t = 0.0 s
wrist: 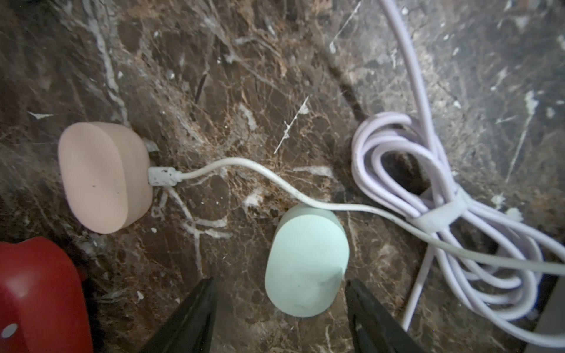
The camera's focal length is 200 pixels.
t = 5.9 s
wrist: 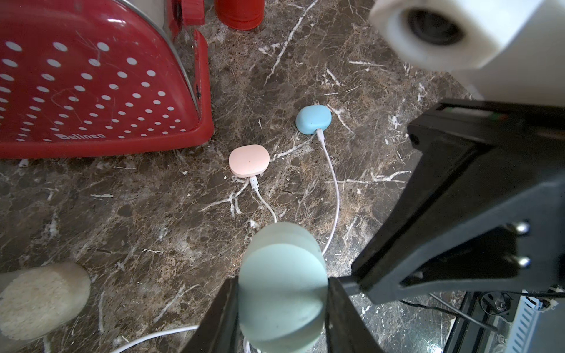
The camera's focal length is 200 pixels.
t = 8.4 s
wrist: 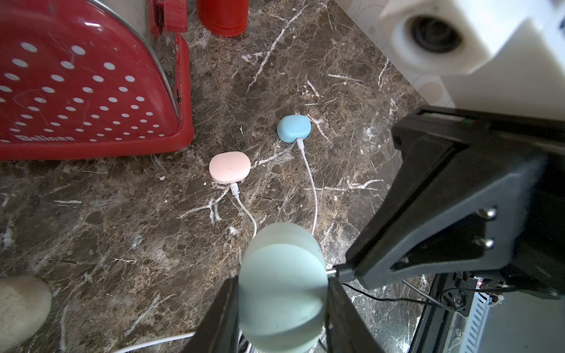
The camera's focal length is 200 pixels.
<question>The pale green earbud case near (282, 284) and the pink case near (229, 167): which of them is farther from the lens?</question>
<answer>the pink case</answer>
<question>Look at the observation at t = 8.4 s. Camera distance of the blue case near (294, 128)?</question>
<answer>33.0 cm</answer>
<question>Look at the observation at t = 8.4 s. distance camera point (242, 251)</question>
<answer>28.7 cm</answer>
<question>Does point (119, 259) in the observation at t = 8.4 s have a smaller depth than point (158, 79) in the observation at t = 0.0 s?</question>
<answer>no</answer>
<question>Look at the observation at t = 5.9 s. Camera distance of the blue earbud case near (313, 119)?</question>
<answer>31.8 cm</answer>
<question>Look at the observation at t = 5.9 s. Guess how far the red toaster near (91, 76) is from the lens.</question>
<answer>15.4 cm</answer>
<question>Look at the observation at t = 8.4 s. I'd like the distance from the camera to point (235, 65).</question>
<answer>35.6 cm</answer>
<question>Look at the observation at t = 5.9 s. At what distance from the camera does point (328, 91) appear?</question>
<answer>37.0 cm</answer>
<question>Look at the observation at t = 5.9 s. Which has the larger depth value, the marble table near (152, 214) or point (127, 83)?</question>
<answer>the marble table near (152, 214)</answer>
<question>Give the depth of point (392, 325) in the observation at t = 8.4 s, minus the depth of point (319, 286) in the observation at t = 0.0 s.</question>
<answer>22.7 cm</answer>
